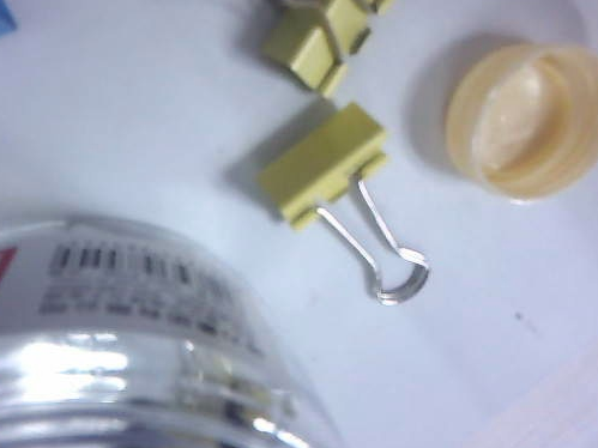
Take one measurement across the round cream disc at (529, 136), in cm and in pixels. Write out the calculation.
Actual size ≈ 3.3 cm
Opposite edges: (529, 42), (529, 199)
Size in pixels = 199 − 42 = 157 px
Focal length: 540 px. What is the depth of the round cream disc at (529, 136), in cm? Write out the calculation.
Distance from the camera = focal length × actual size ÷ size in pixels = 540 × 3.3 ÷ 157 = 11.4 cm
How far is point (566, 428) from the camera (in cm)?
15.6
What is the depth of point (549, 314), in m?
0.143
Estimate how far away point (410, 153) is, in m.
0.121
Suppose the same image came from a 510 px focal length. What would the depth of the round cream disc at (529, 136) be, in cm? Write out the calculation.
Distance from the camera = focal length × actual size ÷ size in pixels = 510 × 3.3 ÷ 157 = 10.7 cm
